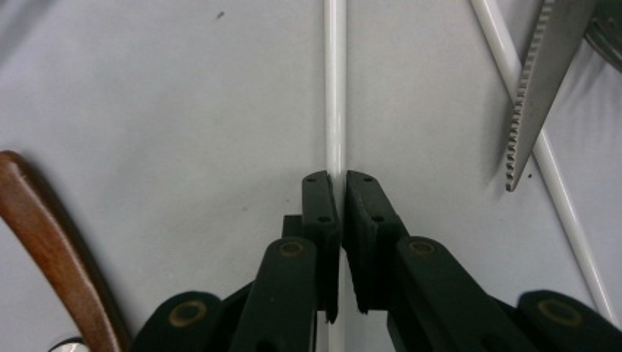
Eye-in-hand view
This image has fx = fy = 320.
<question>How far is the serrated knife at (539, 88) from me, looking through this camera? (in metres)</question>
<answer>0.107</answer>
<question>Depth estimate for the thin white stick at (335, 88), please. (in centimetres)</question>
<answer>11.2</answer>
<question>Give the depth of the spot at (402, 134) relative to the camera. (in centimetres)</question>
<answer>11.4</answer>
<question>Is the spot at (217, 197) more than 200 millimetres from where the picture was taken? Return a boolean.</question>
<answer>False</answer>
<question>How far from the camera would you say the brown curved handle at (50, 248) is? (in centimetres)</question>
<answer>10.2</answer>
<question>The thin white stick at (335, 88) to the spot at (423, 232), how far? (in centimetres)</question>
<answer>6.0</answer>
